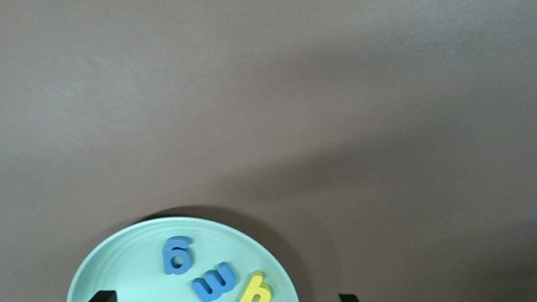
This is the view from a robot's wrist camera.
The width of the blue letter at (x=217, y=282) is 2.5 cm.
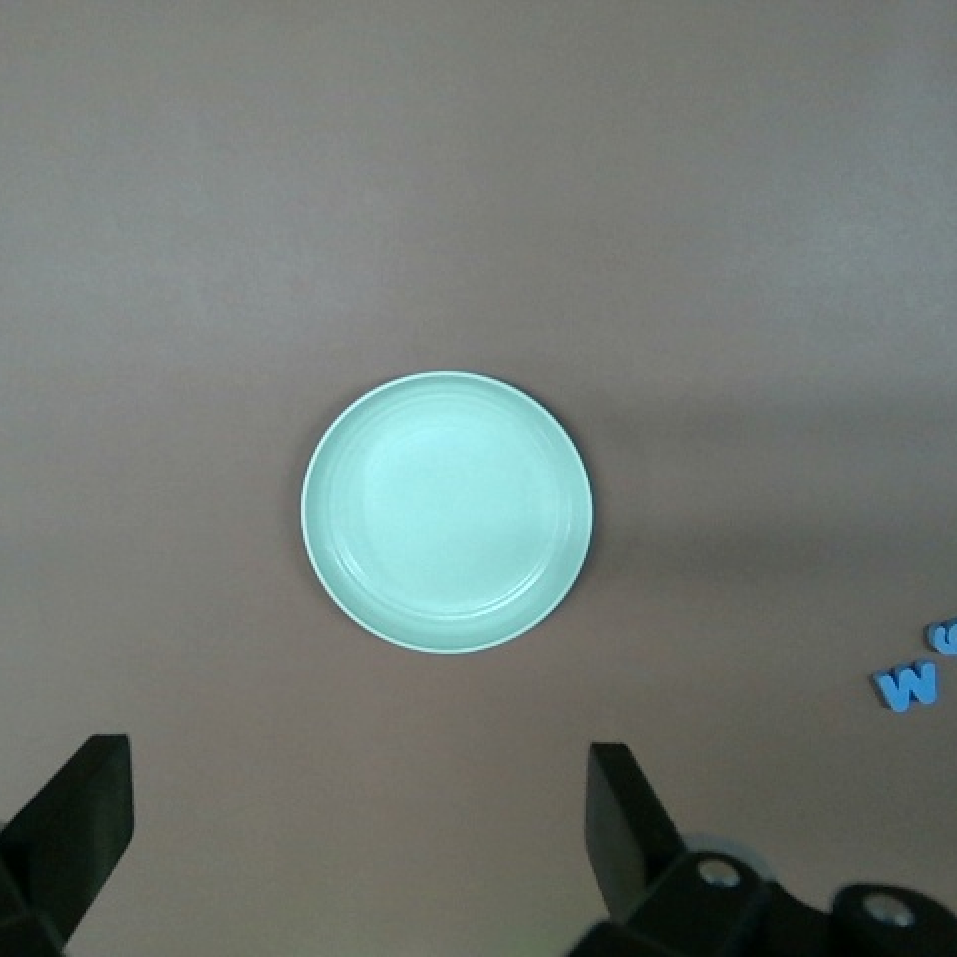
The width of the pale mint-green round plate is 20.0 cm.
